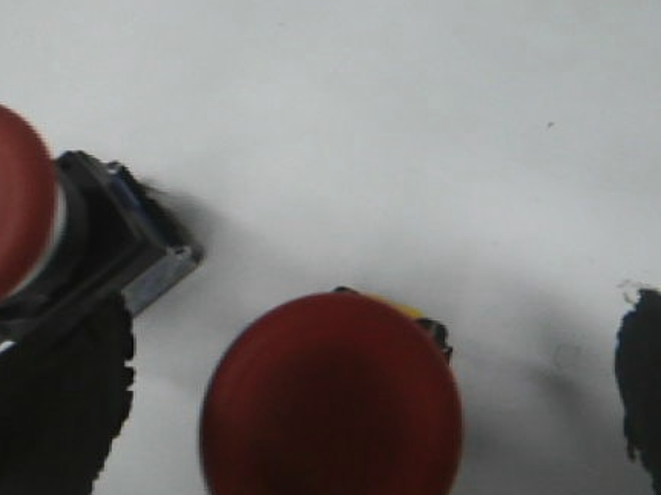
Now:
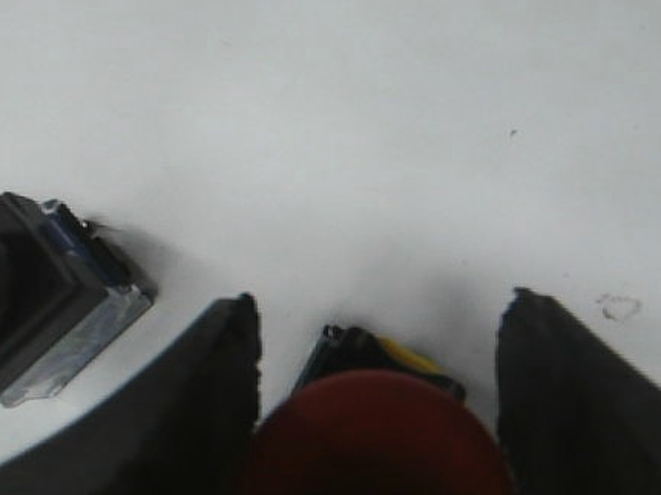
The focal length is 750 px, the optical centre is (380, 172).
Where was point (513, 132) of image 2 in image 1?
[548, 125]
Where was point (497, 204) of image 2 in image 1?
[530, 192]
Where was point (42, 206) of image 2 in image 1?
[106, 166]
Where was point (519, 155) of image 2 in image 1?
[552, 147]
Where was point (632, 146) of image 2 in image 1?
[660, 144]
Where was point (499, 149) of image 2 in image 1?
[534, 140]
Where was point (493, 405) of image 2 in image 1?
[516, 378]
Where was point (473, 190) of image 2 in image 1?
[507, 177]
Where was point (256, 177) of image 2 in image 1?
[302, 152]
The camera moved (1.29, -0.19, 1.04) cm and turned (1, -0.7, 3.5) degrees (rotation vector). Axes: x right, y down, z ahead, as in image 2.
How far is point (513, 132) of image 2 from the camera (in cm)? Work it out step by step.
In image 1: (548, 125)
Lens distortion: small
With the camera's turn undone = (548, 125) rotated by (-1, 0.7, -3.5) degrees = (555, 128)
Shift in x = 555 - 513 = 42 px
Pixels from centre = 555 - 380 = 175 px
Depth = (focal length * move right - pixels from centre * move ahead) / shift = (750 * 1.29 - 175 * 1.04) / 42 = (967.5 - 182) / 42 = 785.5 / 42 = 18.7 cm
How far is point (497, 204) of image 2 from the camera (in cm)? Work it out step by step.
In image 1: (530, 192)
Lens distortion: small
With the camera's turn undone = (530, 192) rotated by (-1, 0.7, -3.5) degrees = (541, 196)
Shift in x = 541 - 497 = 44 px
Pixels from centre = 541 - 380 = 161 px
Depth = (focal length * move right - pixels from centre * move ahead) / shift = (750 * 1.29 - 161 * 1.04) / 44 = (967.5 - 167.44) / 44 = 800.06 / 44 = 18.2 cm
